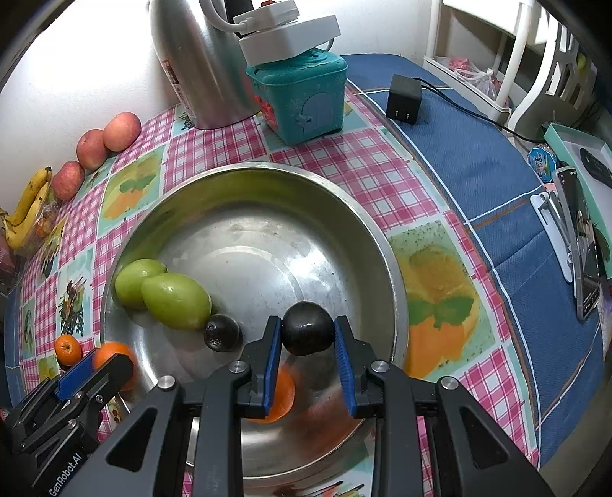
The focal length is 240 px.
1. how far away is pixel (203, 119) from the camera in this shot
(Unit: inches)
9.5
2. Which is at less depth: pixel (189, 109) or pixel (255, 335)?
pixel (255, 335)
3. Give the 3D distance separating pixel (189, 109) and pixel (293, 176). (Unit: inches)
8.1
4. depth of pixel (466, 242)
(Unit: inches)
6.5
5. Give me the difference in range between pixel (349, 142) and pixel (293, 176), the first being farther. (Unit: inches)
2.1
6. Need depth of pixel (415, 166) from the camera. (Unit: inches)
7.8
